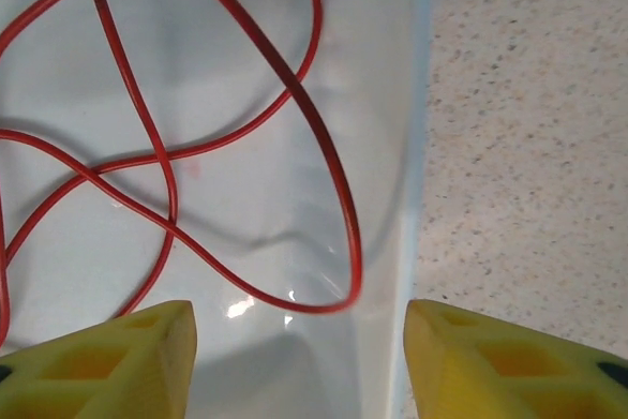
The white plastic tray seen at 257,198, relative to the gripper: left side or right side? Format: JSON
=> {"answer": "left"}
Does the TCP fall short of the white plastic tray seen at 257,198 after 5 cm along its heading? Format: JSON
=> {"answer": true}
